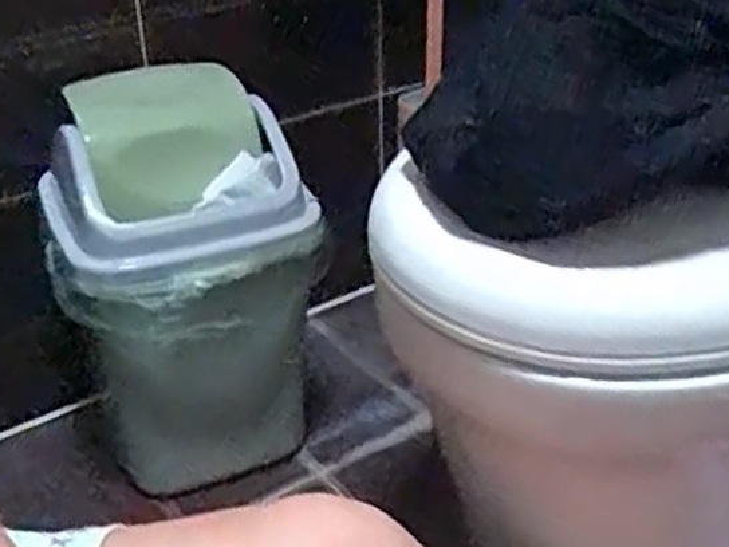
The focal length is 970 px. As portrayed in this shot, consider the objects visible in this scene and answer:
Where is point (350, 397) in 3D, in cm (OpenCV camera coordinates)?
(-1.7, 14.9, 116.9)

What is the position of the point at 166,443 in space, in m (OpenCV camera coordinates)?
(-0.210, 0.180, 1.035)

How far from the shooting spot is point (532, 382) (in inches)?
21.59

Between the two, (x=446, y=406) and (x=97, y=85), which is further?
(x=97, y=85)

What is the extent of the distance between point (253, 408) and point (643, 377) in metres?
0.544

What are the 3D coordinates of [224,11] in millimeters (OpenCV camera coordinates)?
(-155, -291, 1080)

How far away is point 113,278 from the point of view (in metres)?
0.841

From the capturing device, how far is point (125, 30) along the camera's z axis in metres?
1.023

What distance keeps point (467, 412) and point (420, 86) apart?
26.45 inches

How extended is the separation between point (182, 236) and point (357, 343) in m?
0.402

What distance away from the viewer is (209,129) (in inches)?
35.55

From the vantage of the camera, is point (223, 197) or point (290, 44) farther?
point (290, 44)

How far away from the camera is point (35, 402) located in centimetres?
106.1

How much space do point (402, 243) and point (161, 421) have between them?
51.0 cm

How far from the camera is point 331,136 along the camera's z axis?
3.997ft

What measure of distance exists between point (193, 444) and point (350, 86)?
483 mm

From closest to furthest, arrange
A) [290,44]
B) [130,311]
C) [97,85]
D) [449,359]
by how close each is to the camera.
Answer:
[449,359] → [130,311] → [97,85] → [290,44]

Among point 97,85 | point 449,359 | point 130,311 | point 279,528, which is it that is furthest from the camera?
point 97,85

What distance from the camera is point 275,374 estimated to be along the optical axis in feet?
3.304

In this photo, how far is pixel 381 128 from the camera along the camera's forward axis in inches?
48.13

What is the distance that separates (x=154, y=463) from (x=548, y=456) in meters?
0.562

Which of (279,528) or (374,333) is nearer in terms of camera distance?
(279,528)

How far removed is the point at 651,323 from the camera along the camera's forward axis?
526 millimetres
